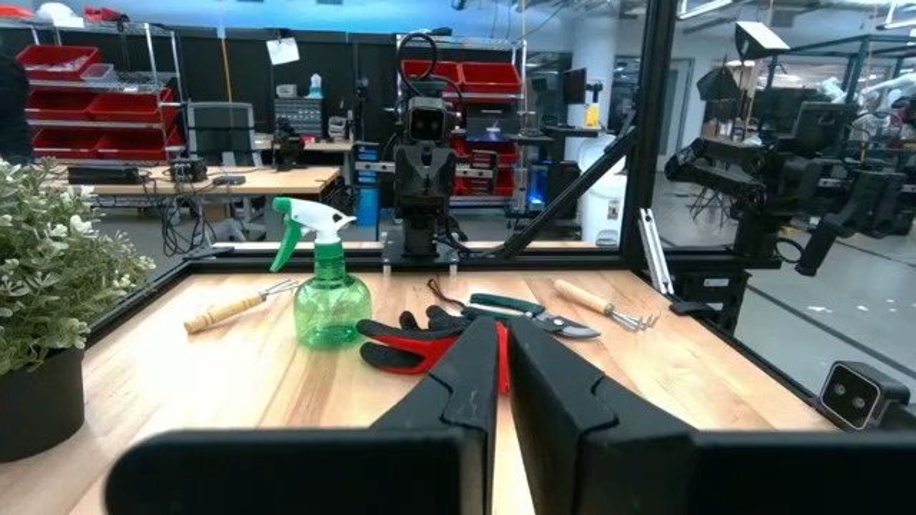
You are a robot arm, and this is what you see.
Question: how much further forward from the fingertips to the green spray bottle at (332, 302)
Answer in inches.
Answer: 14.1 in in the pointing direction.

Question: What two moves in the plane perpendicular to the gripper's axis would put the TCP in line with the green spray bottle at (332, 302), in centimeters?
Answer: Shift 15.1 cm left and 15.7 cm down.

